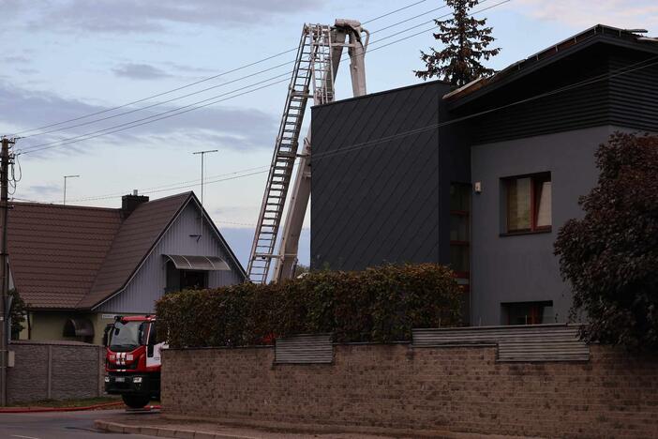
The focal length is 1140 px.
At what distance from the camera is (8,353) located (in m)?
39.2

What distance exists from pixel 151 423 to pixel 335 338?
5763mm

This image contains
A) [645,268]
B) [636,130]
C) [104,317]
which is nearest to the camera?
[645,268]

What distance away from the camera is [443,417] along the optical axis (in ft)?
73.8

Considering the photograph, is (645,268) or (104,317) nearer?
(645,268)

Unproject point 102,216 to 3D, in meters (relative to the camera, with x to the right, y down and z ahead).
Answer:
(-12.03, -0.17, 60.72)

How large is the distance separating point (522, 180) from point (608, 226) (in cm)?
1115

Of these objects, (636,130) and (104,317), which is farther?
(104,317)

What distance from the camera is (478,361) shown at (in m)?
21.9

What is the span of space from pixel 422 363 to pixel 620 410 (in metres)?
5.00

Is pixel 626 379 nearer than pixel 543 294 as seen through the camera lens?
Yes

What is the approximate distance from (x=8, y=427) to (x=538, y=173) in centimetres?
1447

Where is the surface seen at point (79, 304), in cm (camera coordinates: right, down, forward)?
(-1198, 407, 5478)

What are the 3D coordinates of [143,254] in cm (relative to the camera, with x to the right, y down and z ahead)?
(-898, 171, 5541)

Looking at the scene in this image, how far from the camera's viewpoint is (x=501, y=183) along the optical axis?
30.0m

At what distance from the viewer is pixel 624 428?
1900cm

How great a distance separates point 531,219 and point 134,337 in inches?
514

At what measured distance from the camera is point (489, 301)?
29.9 m

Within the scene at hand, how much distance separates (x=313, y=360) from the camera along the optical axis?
1015 inches

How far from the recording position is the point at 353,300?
24734 mm

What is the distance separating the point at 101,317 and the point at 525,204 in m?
29.5

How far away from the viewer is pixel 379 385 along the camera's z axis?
78.7 ft

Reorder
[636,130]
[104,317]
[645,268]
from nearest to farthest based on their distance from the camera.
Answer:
[645,268] < [636,130] < [104,317]
